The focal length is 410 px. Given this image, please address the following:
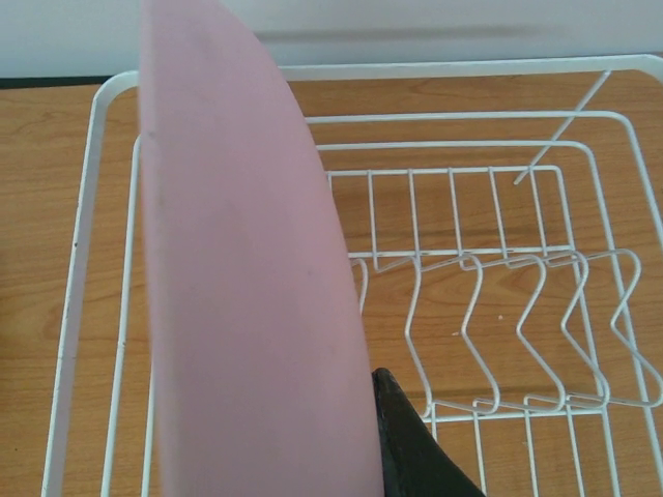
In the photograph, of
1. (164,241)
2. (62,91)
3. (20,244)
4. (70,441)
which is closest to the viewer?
(164,241)

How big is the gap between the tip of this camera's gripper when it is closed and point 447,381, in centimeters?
20.8

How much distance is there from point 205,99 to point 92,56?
1.147 feet

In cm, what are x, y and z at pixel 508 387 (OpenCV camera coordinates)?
(12.2, 9.7, 27.8)

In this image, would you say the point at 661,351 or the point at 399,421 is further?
the point at 661,351

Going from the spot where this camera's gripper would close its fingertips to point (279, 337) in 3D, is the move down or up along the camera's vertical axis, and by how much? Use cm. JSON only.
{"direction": "up", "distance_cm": 1.9}

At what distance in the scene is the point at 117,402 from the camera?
0.644 ft

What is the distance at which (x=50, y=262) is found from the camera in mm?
299

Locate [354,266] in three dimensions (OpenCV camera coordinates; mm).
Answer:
(17, 15, 300)

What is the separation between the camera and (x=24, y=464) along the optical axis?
26.3 centimetres

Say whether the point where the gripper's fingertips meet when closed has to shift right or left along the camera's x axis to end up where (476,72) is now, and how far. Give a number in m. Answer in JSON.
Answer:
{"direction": "right", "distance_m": 0.076}

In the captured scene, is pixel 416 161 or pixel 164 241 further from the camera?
pixel 416 161

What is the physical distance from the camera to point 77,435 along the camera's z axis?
26.7 cm

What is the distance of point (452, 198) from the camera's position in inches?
12.29

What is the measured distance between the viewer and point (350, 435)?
6.1cm

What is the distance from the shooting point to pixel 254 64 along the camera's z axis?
83mm

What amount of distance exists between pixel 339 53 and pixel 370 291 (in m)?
0.20

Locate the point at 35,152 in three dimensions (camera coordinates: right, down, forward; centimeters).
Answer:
(-23.8, -7.6, 32.3)

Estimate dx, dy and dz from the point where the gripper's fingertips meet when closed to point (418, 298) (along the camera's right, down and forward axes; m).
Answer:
(0.061, 0.005, 0.198)

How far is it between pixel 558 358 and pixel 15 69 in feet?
1.63

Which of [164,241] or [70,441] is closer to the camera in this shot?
[164,241]

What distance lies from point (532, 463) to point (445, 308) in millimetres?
114

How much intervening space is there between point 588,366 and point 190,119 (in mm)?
313

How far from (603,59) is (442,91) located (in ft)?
0.47

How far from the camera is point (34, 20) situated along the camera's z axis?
0.30 metres

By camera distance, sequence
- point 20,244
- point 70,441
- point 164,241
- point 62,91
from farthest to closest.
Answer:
point 62,91 > point 20,244 > point 70,441 > point 164,241

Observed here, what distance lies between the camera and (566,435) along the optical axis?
0.27m
